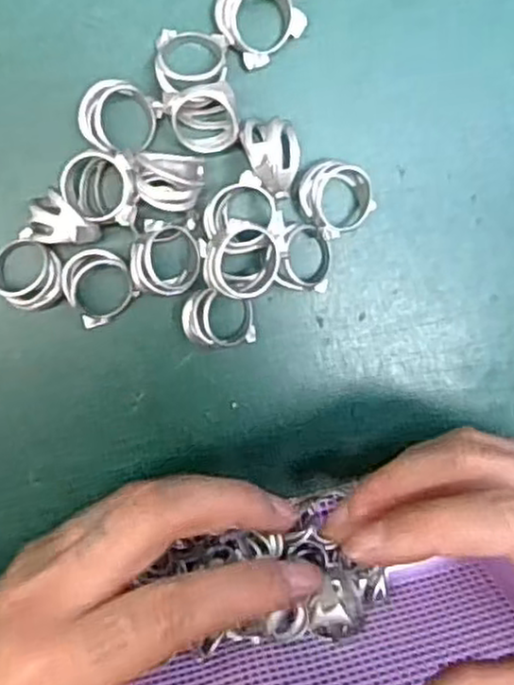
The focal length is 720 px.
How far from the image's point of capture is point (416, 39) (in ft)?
0.790

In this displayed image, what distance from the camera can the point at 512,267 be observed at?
10.03 inches

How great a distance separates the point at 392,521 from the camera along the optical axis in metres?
0.181

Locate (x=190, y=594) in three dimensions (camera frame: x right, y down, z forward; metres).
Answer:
(-0.016, 0.059, 0.171)

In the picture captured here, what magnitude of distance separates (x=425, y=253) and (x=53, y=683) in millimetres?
173

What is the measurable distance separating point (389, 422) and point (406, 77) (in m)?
0.118

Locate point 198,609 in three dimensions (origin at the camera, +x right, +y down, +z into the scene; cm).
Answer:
(-1.4, 6.2, 17.0)

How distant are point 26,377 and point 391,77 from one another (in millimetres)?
159

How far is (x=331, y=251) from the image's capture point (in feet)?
0.807

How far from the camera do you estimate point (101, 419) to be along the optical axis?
249mm

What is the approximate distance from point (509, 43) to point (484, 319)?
0.305 feet

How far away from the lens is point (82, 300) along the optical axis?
0.240 metres

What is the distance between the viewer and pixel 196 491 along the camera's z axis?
191mm

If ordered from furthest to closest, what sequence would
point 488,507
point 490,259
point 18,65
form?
1. point 490,259
2. point 18,65
3. point 488,507

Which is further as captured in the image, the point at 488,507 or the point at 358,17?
the point at 358,17

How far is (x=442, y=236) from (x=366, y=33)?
0.073 m

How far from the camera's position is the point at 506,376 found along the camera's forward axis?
10.26 inches

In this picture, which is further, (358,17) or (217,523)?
(358,17)

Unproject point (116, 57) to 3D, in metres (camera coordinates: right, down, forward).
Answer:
(-0.046, -0.093, 0.232)

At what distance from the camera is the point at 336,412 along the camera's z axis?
10.07 inches

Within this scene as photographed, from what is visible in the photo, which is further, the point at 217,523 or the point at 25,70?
the point at 25,70

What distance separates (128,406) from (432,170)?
0.131 m

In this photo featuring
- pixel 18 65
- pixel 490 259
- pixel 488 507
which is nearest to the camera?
pixel 488 507
